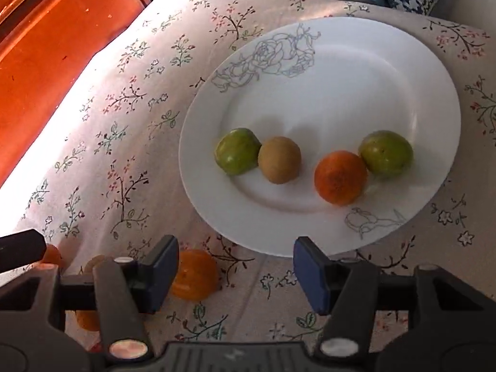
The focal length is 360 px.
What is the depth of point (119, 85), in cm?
39.2
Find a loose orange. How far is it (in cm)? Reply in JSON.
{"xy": [194, 274], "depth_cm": 20.5}
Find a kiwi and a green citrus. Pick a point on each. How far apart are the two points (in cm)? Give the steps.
Kiwi: pixel (279, 160), depth ≈ 22.1 cm
Green citrus: pixel (237, 152), depth ≈ 23.5 cm
Difference across the image ≈ 2.6 cm
Depth difference = 23.5 - 22.1 = 1.4 cm
Total distance = sqrt(difference across the image^2 + depth difference^2) = sqrt(2.6^2 + 1.4^2) = 3.0 cm
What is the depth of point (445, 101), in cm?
20.4
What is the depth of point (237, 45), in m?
0.338
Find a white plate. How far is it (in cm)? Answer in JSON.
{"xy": [335, 86], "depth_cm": 26.1}
